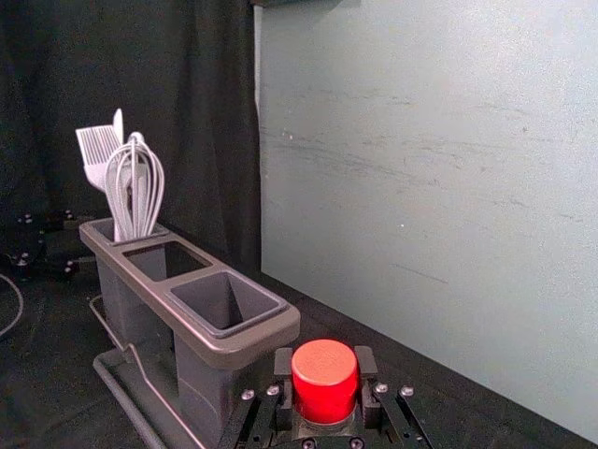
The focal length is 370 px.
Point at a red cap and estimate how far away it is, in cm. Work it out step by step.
Location: (324, 364)
Edges: (324, 340), (324, 423)
Apparent size = 423 - 340 = 83 px
Real size ≈ 3.0 cm
Distance = focal length * real size / apparent size = 370 * 3.0 / 83 = 13.4 cm
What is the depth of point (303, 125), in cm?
86.2
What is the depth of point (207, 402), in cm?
22.0
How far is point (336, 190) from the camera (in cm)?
83.5
